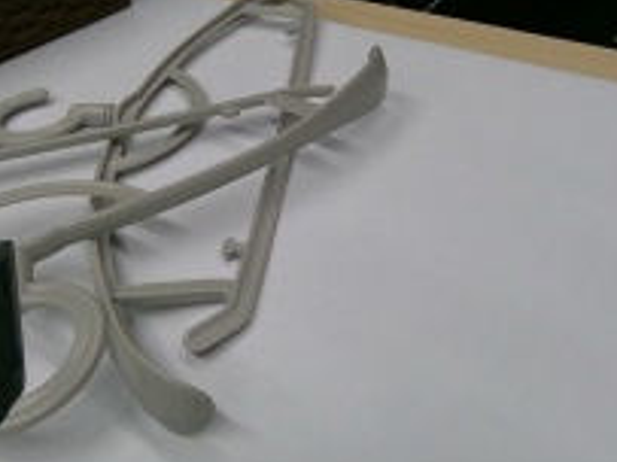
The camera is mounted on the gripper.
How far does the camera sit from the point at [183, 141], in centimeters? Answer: 36.7 cm
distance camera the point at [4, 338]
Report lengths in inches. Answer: 3.2 in
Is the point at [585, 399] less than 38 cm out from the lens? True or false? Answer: true
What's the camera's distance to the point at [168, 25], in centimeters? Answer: 50.4 cm
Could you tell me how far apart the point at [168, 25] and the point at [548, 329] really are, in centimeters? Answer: 37.4 cm
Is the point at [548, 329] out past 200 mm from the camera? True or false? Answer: true
